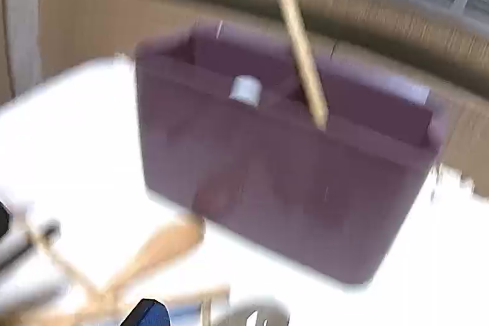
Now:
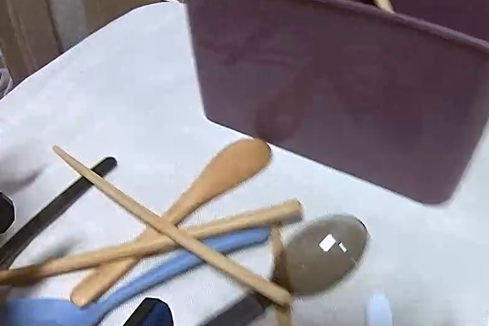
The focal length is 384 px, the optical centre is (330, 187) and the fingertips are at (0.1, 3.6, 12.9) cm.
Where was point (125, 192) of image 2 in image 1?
[66, 258]
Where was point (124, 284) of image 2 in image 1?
out of view
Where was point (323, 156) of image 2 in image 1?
[255, 233]
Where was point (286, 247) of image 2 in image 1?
out of view
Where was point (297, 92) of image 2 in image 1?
[234, 174]
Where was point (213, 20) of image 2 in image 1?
[160, 103]
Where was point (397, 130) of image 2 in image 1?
[321, 220]
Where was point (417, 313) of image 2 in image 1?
out of view
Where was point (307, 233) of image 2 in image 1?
[233, 315]
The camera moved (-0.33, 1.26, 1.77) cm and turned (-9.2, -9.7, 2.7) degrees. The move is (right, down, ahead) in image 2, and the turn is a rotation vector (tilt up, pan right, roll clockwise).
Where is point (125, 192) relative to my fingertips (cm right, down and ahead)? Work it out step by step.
In image 1: (66, 258)
Lens distortion: too large to triangulate
Depth ~ 20.0 cm
Right of the camera ~ -11.9 cm
Down from the camera ~ 0.2 cm
From the fingertips = (right, down, depth) - fingertips = (-11.9, 0.2, 20.0) - (0.1, 3.6, 12.9) = (-12.0, -3.4, 7.1) cm
Is that point where the fingertips would close? no
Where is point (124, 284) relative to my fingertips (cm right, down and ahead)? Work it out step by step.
In image 1: out of view, so can't triangulate
Depth ~ 16.2 cm
Right of the camera ~ -10.0 cm
Down from the camera ~ 4.7 cm
From the fingertips = (right, down, depth) - fingertips = (-10.0, 4.7, 16.2) - (0.1, 3.6, 12.9) = (-10.1, 1.1, 3.3) cm
Is that point where the fingertips would close? no
